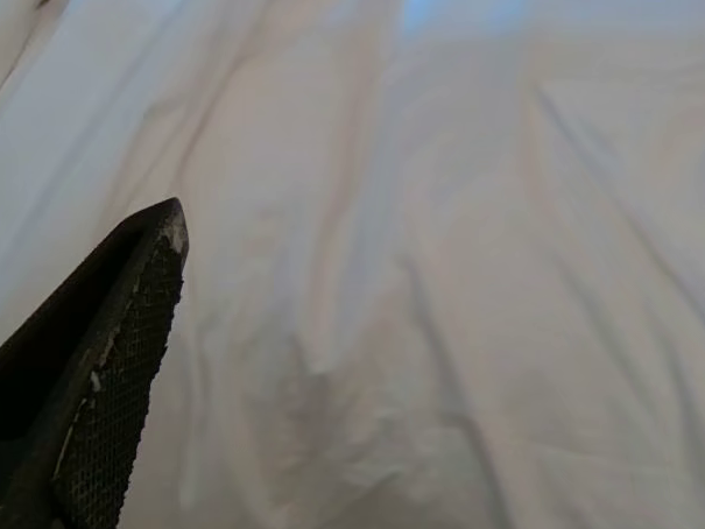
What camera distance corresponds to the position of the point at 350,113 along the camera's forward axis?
503 millimetres

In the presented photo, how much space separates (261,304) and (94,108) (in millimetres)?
153

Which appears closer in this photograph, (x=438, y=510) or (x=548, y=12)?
(x=438, y=510)

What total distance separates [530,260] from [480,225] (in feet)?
0.122

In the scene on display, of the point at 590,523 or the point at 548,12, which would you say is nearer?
the point at 590,523

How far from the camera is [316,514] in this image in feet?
1.568

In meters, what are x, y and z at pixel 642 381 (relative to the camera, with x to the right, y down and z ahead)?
(0.171, 0.069, 0.434)

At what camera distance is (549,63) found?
0.529m

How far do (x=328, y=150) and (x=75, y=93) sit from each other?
155 millimetres

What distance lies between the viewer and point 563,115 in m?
0.503

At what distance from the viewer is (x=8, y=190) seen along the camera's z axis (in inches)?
17.42

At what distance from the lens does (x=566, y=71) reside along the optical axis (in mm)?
524

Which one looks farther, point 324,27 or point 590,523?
point 324,27

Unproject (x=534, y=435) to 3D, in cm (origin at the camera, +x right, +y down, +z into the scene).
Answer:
(10.6, 9.8, 43.1)

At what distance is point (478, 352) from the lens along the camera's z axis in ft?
1.434

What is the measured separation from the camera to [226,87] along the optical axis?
0.495 metres

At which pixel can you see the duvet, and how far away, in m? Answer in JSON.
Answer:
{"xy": [474, 62], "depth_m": 0.536}

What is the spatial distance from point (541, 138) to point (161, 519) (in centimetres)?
34.7
